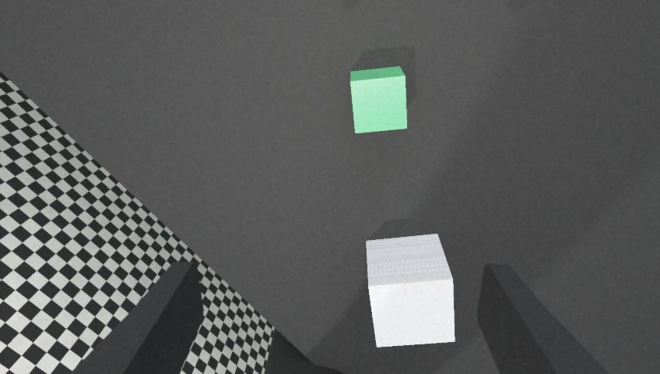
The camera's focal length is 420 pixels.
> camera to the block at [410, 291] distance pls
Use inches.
9.0 inches
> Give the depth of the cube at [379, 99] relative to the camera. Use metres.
0.204 metres
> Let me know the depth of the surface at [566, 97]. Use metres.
0.225 metres
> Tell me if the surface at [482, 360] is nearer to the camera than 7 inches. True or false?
false
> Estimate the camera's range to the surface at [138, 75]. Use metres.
0.232 metres
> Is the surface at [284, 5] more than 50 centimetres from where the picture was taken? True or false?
false
